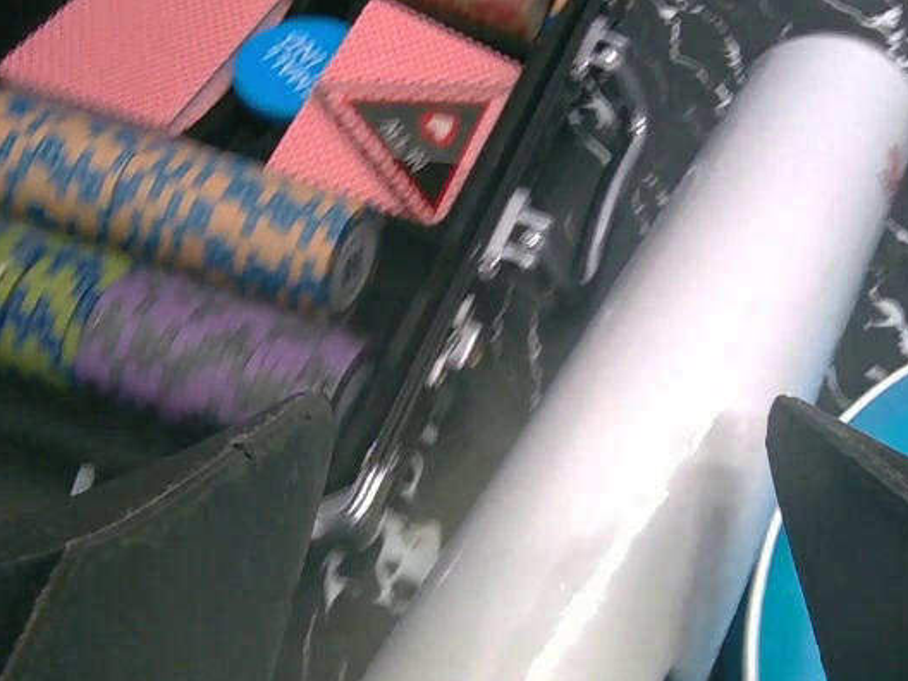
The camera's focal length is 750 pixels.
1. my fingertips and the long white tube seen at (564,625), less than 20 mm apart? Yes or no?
No.
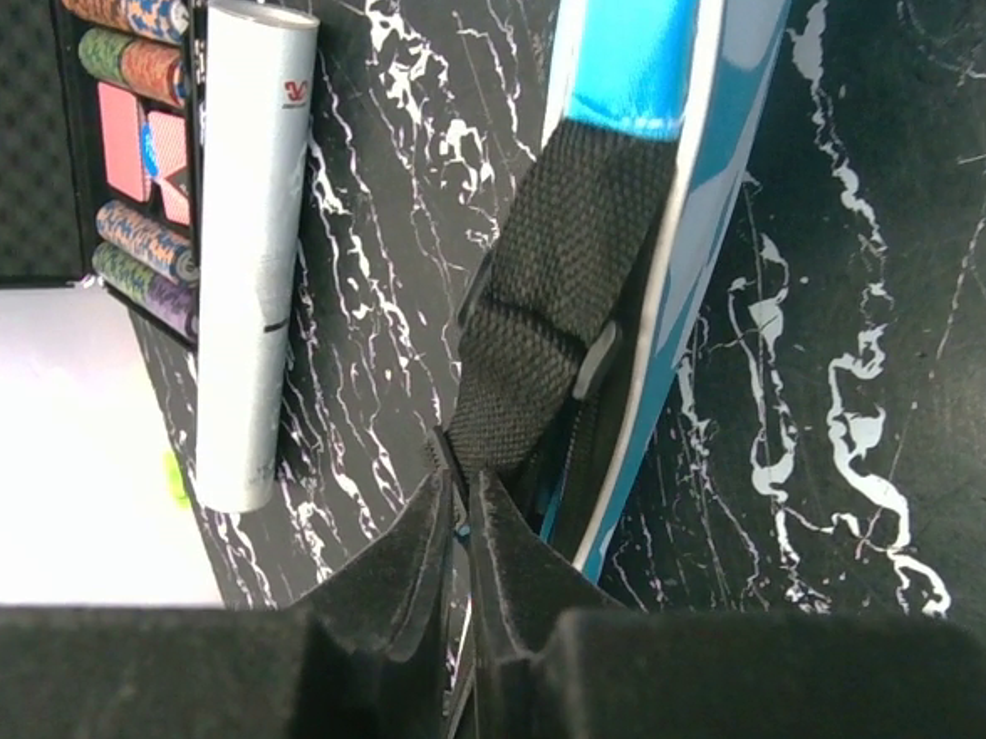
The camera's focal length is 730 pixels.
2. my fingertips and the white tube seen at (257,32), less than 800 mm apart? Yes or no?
Yes.
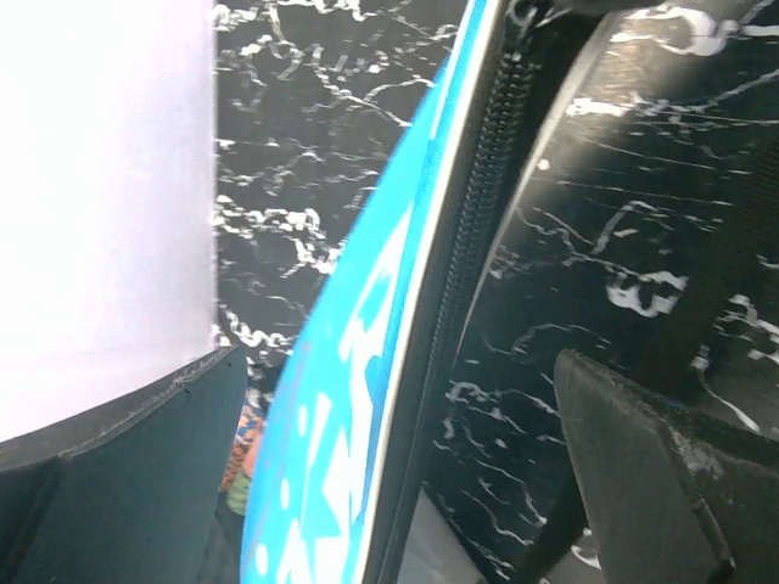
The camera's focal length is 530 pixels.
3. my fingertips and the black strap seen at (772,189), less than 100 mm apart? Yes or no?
No.
